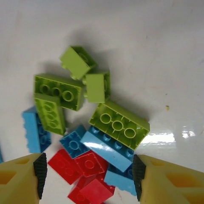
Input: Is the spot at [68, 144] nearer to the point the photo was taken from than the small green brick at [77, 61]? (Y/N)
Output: N
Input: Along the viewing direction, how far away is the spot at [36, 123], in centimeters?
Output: 21.3 centimeters
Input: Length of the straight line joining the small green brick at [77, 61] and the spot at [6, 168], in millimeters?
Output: 127 millimeters
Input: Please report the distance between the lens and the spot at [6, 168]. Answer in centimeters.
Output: 6.9 centimeters
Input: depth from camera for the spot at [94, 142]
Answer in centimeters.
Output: 19.7 centimeters
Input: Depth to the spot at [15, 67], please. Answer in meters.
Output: 0.231 meters
